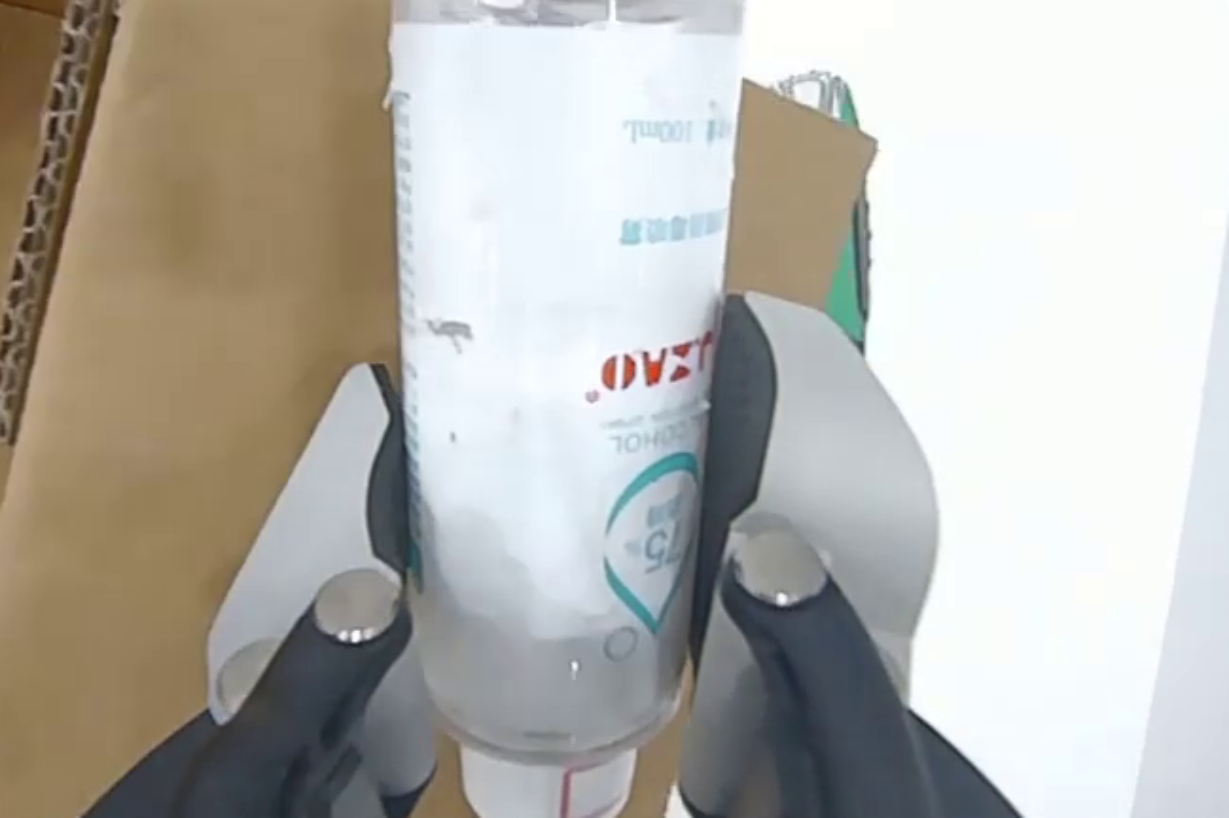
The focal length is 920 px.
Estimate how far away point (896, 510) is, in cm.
9.7
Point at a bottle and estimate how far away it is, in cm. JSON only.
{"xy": [567, 105], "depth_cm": 9.1}
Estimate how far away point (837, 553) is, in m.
0.095
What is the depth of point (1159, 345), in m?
0.275
